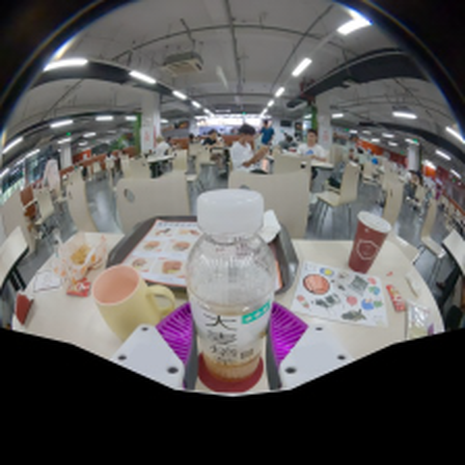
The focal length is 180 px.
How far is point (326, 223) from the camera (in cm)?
241.8
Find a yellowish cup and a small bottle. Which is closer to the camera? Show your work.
Yellowish cup: at (140, 304), depth ≈ 20.5 cm
Small bottle: at (231, 272), depth ≈ 8.9 cm
Comparison: 8.9 < 20.5
Answer: small bottle
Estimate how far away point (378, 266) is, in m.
0.35
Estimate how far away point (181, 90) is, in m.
4.80
